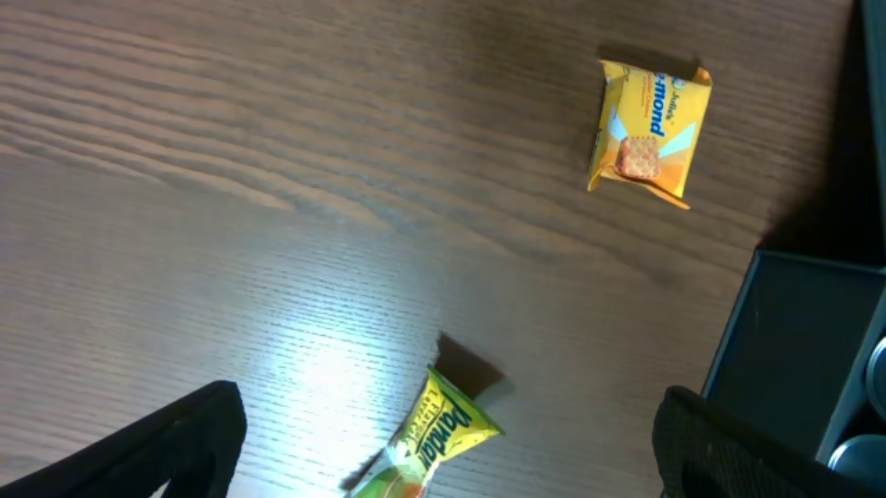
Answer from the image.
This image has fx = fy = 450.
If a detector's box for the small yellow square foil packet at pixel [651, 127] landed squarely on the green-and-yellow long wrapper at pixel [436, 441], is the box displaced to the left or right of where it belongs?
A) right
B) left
B
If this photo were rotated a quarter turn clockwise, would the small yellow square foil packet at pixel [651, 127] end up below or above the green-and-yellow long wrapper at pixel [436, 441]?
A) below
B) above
A
